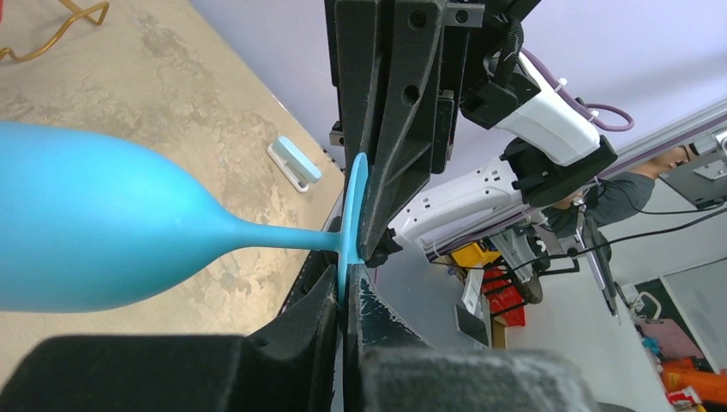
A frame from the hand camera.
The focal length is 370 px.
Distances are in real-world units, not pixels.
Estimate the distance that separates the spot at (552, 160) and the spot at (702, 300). 116.4 in
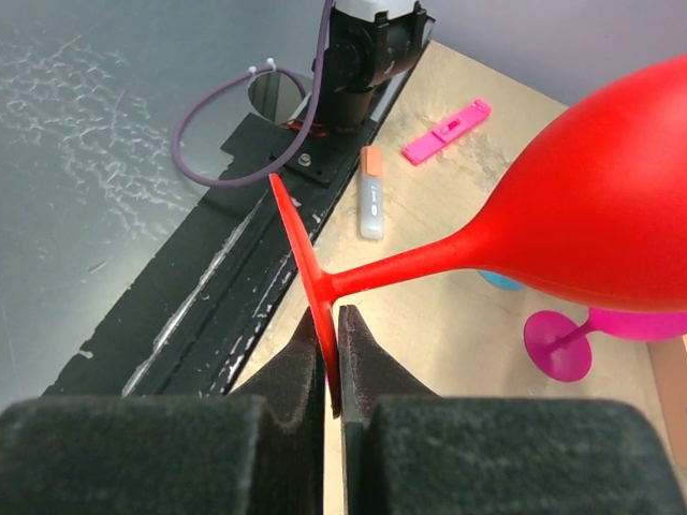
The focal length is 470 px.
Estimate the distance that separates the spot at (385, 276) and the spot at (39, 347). 12.5 in
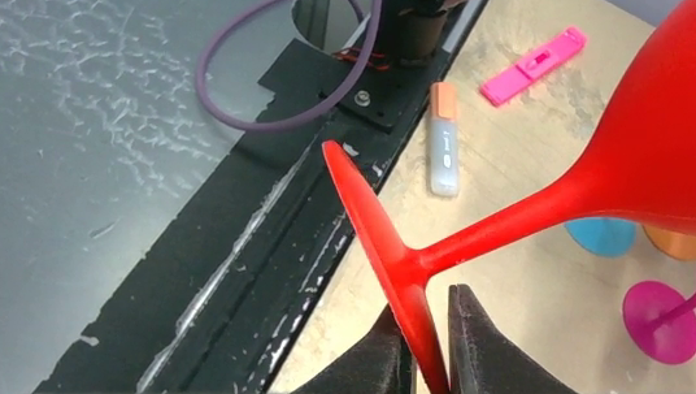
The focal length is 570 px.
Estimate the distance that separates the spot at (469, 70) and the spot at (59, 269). 15.2 in
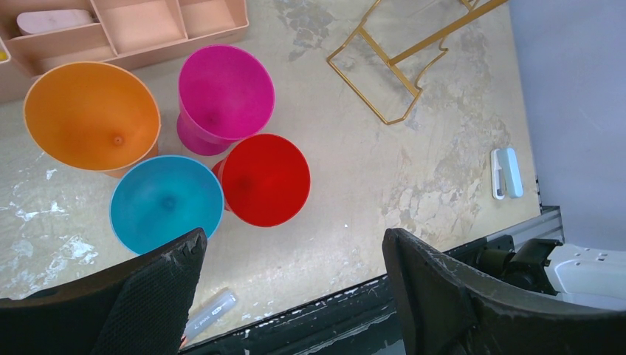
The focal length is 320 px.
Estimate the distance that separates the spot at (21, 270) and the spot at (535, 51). 39.6 in
